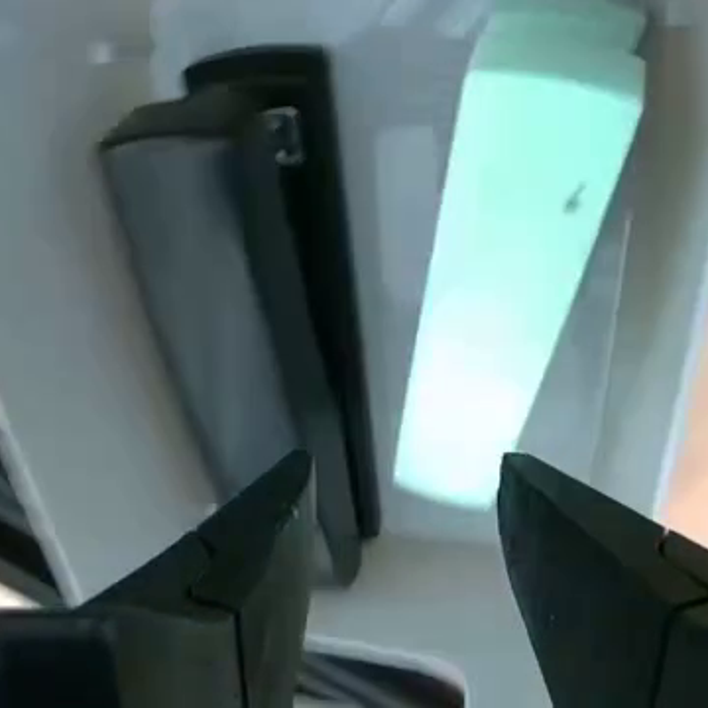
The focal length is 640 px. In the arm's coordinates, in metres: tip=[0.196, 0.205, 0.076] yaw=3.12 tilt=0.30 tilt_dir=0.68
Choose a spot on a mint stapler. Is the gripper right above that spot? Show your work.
Mint stapler: pixel (516, 295)
Going straight down, the gripper lands at: (428, 364)
Error right in the image ≈ 0.017 m
Error up in the image ≈ 0.020 m
Image right, in the arm's axes = (cos(yaw), sin(yaw)) = (cos(3.12), sin(3.12)) = (-1.000, 0.022)
Image up, in the arm's axes = (-sin(yaw), cos(yaw)) = (-0.022, -1.000)
Move = error right * image right + error up * image up = 0.017 * (-1.000, 0.022) + 0.020 * (-0.022, -1.000) = (-0.017, -0.020) m
Target = tip + move = (0.196, 0.205) + (-0.017, -0.020) = (0.179, 0.185) m
Distance to move = sqrt((-0.017)^2 + (-0.020)^2) = 0.026 m
Lined up (within 0.02 m)? 0.026 >= 0.02, so no
